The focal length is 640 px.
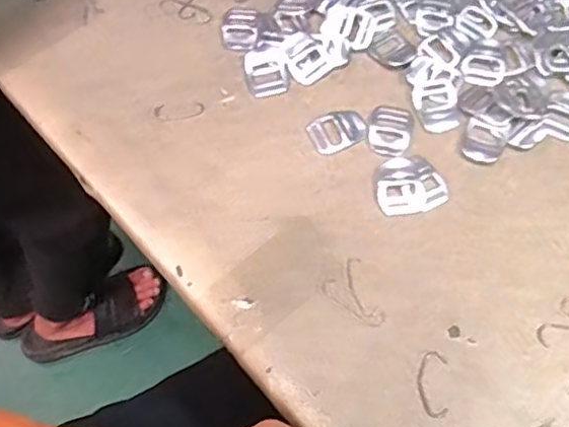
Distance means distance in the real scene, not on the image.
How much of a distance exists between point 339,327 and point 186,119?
0.18 m

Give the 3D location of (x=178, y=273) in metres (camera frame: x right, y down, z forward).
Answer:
(-0.068, 0.038, 0.403)

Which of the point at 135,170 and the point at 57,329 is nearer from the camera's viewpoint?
the point at 135,170

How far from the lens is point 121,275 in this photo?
1.23 m

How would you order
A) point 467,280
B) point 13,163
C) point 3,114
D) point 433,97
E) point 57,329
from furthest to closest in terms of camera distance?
point 57,329, point 13,163, point 3,114, point 433,97, point 467,280

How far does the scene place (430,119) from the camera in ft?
1.48

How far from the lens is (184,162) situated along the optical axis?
43.6 centimetres

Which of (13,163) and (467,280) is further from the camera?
(13,163)

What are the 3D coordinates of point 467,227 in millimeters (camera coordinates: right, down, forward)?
(119, 9, 421)

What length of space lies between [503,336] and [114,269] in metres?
0.96

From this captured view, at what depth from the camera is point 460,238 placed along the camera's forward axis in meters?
0.42

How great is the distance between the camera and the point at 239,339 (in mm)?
385

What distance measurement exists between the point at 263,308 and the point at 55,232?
0.53 meters

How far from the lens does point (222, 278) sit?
40.3 centimetres

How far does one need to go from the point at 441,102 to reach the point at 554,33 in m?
0.11

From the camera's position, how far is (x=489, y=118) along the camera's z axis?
449 millimetres

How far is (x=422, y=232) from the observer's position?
42.0 centimetres

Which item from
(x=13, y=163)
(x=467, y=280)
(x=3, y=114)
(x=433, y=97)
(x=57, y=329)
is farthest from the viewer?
(x=57, y=329)

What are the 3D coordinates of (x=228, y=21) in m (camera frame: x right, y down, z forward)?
(-0.042, -0.145, 0.485)

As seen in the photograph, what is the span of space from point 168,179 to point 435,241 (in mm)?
182

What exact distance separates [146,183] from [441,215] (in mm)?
198

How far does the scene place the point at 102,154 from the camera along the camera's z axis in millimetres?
435
